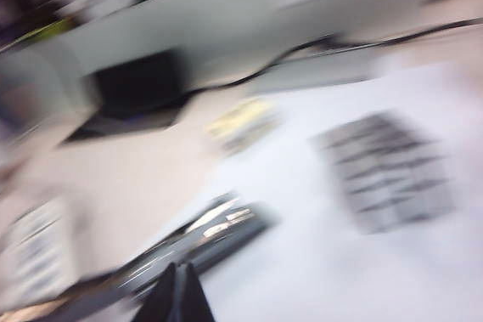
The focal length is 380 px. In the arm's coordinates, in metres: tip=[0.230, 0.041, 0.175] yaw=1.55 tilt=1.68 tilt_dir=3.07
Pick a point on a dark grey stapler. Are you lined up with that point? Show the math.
Dark grey stapler: pixel (195, 238)
Where the gripper would land if lowered vertically: below the picture
Offset right in the picture ≈ -0.065 m
Offset up in the picture ≈ 0.168 m
Picture right, in the arm's axes = (cos(yaw), sin(yaw)) = (cos(1.55), sin(1.55)) = (0.021, 1.000)
Picture up, in the arm's axes = (-sin(yaw), cos(yaw)) = (-1.000, 0.021)
Move = offset right · picture right + offset up · picture up = -0.065 · (0.021, 1.000) + 0.168 · (-1.000, 0.021) = (-0.169, -0.061) m
New position = tip + move = (0.230, 0.041) + (-0.169, -0.061) = (0.061, -0.020) m
Distance to move = √((-0.169)² + (-0.061)²) = 0.180 m
Lined up (within 0.02 m)? 0.180 ≥ 0.02, so no
